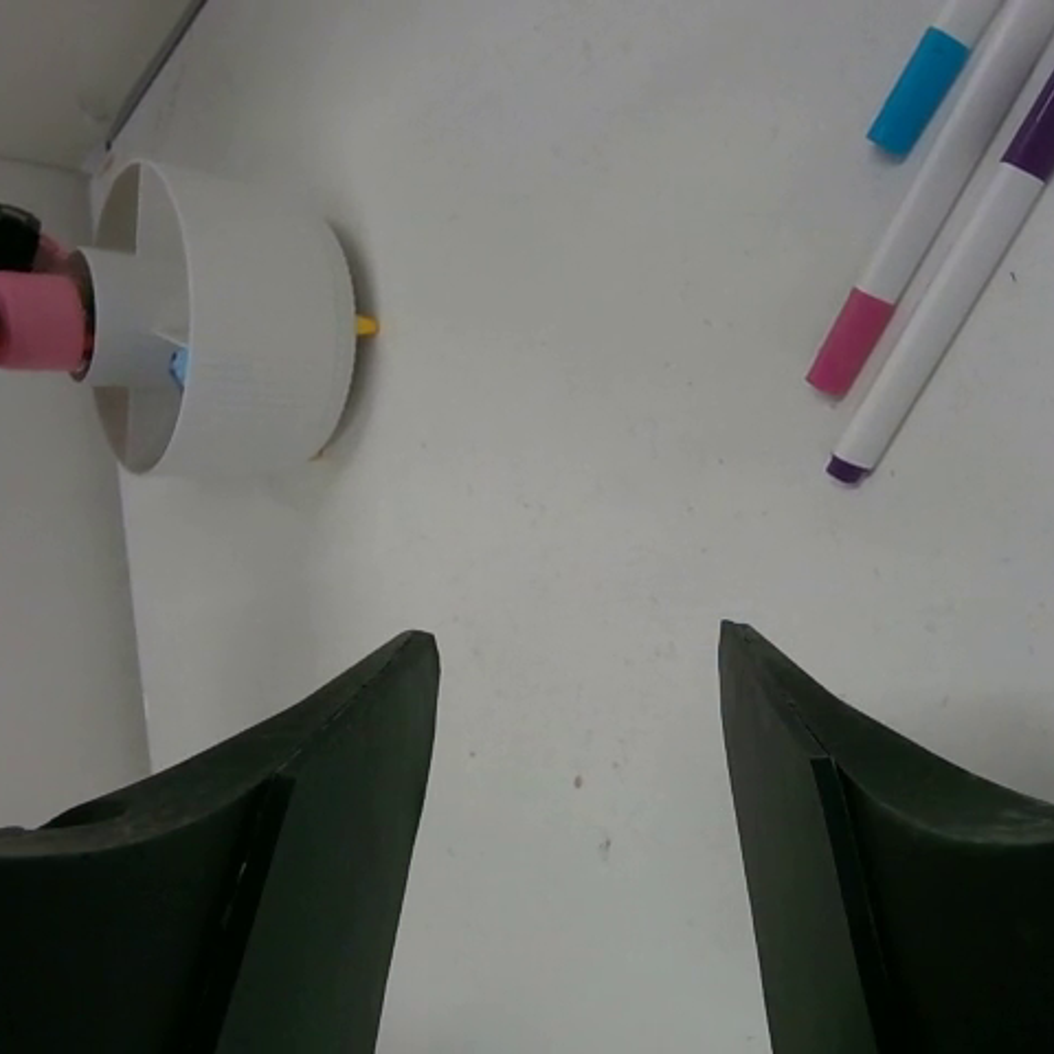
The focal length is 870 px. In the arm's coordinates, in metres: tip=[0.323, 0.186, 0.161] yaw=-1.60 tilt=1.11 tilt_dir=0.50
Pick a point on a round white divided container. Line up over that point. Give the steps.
Round white divided container: pixel (205, 264)
Going straight down, the gripper lands at: (935, 601)
Offset right in the picture ≈ -0.285 m
Offset up in the picture ≈ 0.143 m
Picture right, in the arm's axes = (cos(yaw), sin(yaw)) = (cos(-1.60), sin(-1.60)) = (-0.029, -1.000)
Picture up, in the arm's axes = (-sin(yaw), cos(yaw)) = (1.000, -0.029)
Move = offset right · picture right + offset up · picture up = -0.285 · (-0.029, -1.000) + 0.143 · (1.000, -0.029) = (0.151, 0.281) m
Target = tip + move = (0.323, 0.186) + (0.151, 0.281) = (0.474, 0.467) m
Distance to move = √(0.151² + 0.281²) = 0.319 m
Lined up before the move (within 0.02 m)? 0.319 ≥ 0.02, so no
